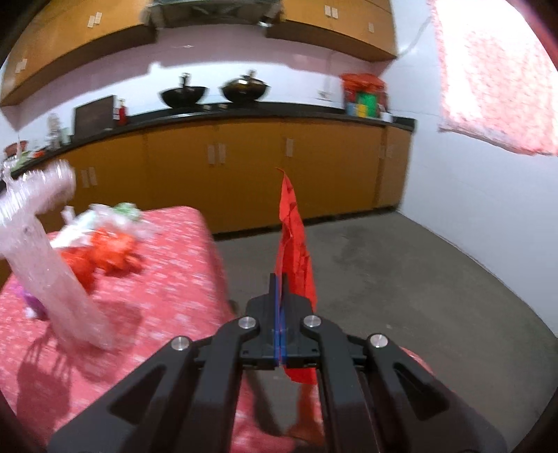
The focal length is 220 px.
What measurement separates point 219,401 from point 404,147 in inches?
73.75

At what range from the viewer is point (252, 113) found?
100.6 centimetres

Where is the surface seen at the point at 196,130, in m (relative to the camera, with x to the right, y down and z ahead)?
(-0.411, -0.495, 0.953)

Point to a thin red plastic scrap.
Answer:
(295,251)

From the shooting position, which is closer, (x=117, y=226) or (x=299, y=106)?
(x=117, y=226)

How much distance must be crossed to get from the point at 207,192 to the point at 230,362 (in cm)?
114.7

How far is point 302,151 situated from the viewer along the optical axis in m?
1.199

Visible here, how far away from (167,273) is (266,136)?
988mm

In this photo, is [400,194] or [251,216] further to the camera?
[400,194]

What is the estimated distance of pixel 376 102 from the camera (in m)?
1.498

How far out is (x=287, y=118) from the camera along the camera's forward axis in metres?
1.083

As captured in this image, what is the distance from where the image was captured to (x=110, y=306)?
0.209 meters

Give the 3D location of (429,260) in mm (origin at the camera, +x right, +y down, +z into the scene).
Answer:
(957, 206, 1096)

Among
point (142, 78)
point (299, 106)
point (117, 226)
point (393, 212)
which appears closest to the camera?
point (117, 226)

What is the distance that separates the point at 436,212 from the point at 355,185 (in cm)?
72.8

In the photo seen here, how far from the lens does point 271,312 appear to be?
0.290 ft

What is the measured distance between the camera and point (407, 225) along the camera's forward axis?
1.513m

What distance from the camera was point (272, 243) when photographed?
50.73 inches
